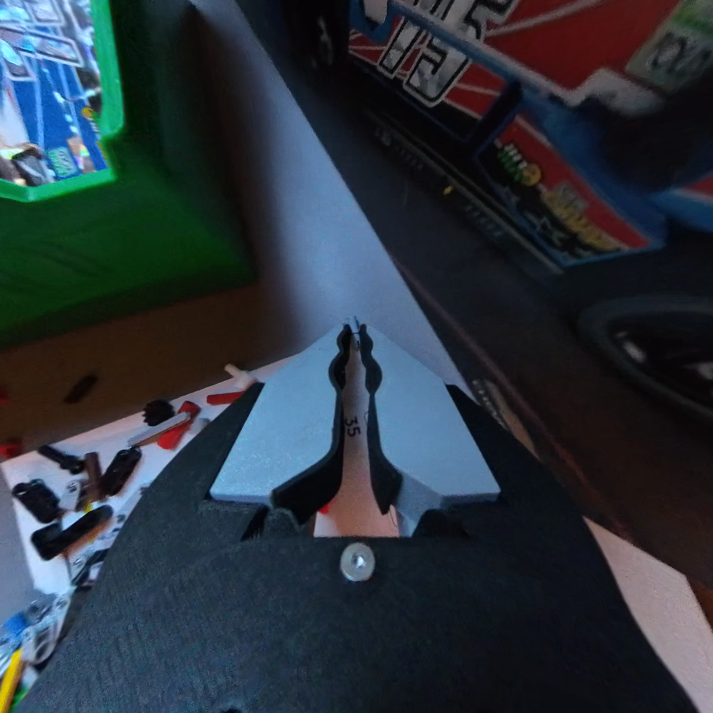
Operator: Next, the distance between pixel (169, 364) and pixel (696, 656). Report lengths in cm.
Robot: About 28.1 cm.
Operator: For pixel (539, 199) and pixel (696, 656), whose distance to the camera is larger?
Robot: Pixel (696, 656).
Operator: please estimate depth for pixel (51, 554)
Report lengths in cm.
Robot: About 14.4 cm.
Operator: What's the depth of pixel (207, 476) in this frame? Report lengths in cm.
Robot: About 6.7 cm.
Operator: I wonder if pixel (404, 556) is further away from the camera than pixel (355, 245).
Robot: No.
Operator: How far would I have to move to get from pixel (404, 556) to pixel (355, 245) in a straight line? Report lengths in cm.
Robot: About 14.6 cm.
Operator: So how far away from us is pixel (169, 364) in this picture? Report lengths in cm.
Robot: About 15.9 cm.
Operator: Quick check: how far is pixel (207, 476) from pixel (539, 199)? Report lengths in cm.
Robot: About 9.2 cm.
